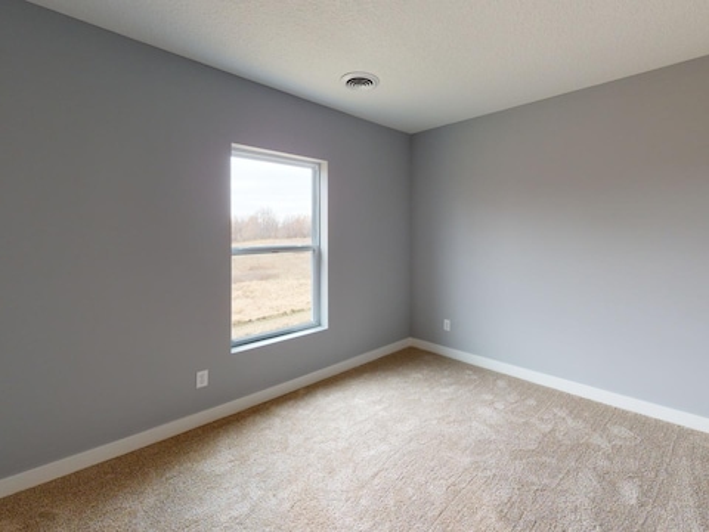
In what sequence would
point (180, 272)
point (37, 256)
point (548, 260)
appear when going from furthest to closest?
point (548, 260) → point (180, 272) → point (37, 256)

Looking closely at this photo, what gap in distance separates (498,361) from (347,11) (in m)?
3.11

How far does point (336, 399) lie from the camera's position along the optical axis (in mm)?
2987

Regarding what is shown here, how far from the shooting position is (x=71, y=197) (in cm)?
214

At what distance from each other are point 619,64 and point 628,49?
0.70ft

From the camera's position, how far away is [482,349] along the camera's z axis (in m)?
3.63

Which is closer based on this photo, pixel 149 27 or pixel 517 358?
pixel 149 27

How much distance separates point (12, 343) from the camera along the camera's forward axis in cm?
200

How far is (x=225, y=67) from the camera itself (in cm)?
264

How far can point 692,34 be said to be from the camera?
2.04 meters

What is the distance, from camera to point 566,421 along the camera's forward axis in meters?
2.52

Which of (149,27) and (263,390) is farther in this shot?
(263,390)

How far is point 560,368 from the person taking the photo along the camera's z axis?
3.06m

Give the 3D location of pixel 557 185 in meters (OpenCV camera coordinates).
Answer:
(1.76, -0.69, 3.04)

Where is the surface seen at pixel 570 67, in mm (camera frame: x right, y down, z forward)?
(1524, -1390, 2470)

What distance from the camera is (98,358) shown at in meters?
2.25

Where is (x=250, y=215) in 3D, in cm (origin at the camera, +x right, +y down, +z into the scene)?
(-81, -40, 298)

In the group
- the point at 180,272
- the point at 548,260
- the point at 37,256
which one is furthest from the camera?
the point at 548,260

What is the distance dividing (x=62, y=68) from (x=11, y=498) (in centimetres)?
225

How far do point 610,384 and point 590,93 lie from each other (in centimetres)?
231

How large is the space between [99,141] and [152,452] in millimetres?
1882

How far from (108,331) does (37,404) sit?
0.46 metres

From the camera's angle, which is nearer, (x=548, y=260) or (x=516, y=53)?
(x=516, y=53)
